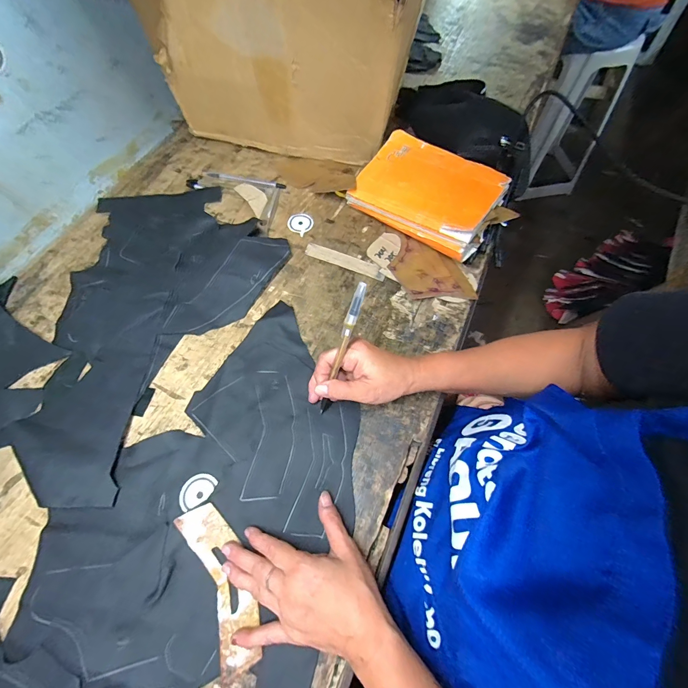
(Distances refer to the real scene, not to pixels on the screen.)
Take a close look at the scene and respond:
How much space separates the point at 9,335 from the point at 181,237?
251mm

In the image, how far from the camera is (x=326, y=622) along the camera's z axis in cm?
26.2

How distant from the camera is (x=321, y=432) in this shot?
0.36 meters

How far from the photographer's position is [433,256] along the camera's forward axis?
47.5 cm

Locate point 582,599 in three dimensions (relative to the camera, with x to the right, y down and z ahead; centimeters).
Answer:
(13.8, 14.7, 18.7)

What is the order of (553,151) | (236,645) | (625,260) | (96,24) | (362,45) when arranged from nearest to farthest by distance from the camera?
(236,645) → (362,45) → (96,24) → (625,260) → (553,151)

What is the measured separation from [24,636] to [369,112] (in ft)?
2.35

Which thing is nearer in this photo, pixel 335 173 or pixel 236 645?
pixel 236 645

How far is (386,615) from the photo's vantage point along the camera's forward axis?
0.27m

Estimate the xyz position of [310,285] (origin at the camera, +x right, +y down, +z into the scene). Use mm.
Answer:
(-47, -83, 461)

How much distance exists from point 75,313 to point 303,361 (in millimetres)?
320

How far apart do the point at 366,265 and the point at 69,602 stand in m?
0.49

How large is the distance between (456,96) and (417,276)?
0.35 meters

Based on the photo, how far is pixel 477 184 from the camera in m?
0.46

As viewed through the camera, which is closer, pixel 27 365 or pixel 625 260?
pixel 27 365

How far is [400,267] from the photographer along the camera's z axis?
468mm

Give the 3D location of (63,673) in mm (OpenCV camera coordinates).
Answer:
(-240, 282, 278)

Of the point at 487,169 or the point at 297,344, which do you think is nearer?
the point at 297,344

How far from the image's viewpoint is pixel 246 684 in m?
0.28

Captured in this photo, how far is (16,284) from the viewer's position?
18.39 inches

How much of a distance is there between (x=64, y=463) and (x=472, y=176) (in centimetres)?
61.3

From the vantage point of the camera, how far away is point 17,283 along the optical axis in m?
0.47

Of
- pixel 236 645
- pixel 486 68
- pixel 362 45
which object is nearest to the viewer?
pixel 236 645
